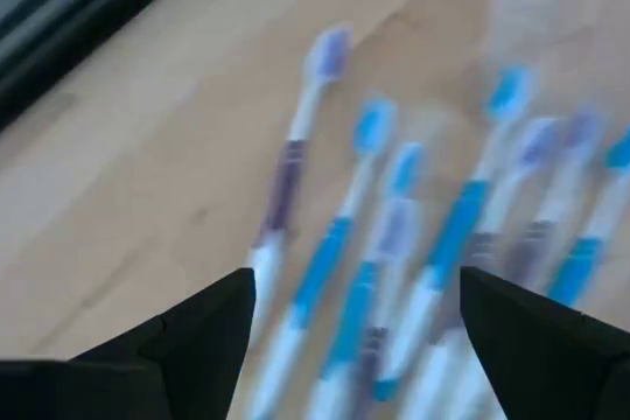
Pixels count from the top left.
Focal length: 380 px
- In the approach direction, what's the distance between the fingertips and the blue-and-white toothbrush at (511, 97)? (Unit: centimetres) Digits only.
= 11.1
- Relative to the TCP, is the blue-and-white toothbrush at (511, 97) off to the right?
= yes
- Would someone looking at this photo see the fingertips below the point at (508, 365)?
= no
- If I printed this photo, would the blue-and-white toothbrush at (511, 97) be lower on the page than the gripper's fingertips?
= no
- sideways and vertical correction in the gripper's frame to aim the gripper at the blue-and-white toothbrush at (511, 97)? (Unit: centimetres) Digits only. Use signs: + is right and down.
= (9.1, -4.5)
